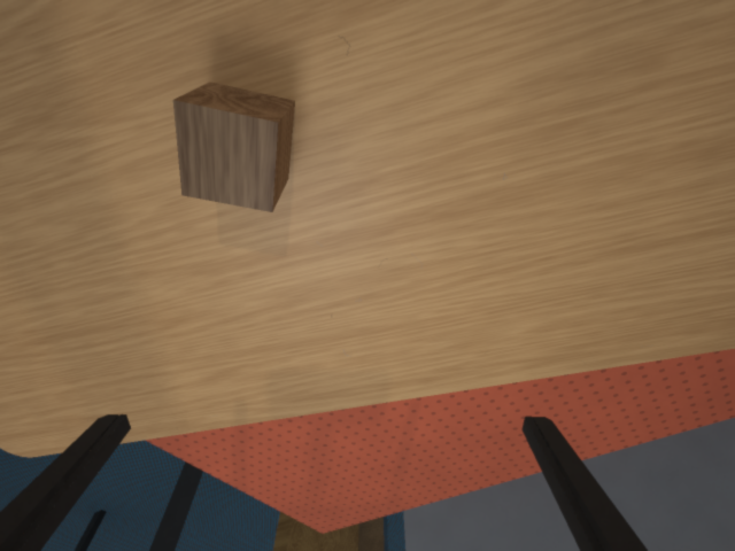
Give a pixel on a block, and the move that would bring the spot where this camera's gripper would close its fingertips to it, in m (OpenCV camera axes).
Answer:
(233, 145), offset (-0.032, -0.079, 0.022)

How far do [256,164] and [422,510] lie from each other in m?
0.561

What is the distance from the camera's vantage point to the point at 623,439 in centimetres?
27.4

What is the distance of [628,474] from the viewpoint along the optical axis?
42.0 cm

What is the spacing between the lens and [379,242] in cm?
17.5

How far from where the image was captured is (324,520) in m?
0.364

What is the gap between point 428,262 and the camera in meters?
0.182

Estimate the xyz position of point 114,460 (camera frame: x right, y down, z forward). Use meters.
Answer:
(-1.374, 1.007, 2.032)

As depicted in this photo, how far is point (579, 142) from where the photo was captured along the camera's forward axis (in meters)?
0.147

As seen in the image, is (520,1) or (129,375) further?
(129,375)

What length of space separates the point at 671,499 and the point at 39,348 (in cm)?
56.4

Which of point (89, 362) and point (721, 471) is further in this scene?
point (721, 471)

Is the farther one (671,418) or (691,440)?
(691,440)

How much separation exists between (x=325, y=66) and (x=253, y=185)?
0.165 ft

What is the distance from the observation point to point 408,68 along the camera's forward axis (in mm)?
133

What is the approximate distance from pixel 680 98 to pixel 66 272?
10.96 inches

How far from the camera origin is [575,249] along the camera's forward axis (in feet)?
0.578

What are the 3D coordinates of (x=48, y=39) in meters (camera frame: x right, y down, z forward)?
(-0.110, -0.081, 0.129)
